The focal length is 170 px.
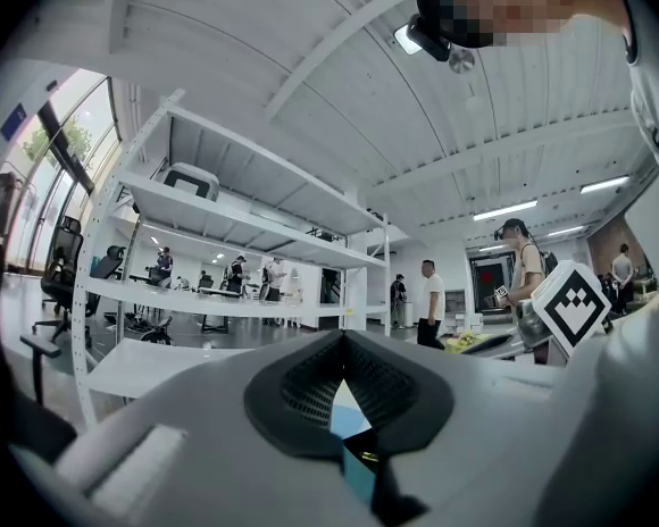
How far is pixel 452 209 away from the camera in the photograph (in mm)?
2894

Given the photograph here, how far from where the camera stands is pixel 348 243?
2.053m

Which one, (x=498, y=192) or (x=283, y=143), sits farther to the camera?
(x=498, y=192)

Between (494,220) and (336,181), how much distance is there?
12.758 ft

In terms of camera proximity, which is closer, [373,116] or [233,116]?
[233,116]

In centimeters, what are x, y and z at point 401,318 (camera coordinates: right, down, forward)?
(186.8, 146.9, 418.3)

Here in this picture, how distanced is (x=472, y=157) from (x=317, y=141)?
1.925 metres

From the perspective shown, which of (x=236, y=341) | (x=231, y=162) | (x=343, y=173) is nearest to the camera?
(x=231, y=162)

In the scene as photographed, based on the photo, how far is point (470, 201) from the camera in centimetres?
252.0

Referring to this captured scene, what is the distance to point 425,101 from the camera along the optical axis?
107.8cm

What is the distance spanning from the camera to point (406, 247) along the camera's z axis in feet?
15.652

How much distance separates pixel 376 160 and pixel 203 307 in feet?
7.727

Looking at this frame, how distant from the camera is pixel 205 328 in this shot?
242.3cm

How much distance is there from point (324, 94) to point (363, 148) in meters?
0.802

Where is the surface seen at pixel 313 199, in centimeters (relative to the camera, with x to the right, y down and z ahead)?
(-13.3, -50.2, 128.6)

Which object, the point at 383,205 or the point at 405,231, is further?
the point at 405,231

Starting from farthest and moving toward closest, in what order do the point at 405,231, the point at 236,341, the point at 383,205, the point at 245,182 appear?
the point at 405,231 > the point at 383,205 > the point at 236,341 > the point at 245,182

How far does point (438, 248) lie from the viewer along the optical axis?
169.49 inches

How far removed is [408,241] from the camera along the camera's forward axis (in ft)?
14.492

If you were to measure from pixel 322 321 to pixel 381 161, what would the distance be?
3370 millimetres

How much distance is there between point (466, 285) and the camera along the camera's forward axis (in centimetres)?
377.9

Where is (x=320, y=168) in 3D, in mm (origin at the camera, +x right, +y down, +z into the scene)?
(-117, -1166, 1930)

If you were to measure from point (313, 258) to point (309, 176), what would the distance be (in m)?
0.697
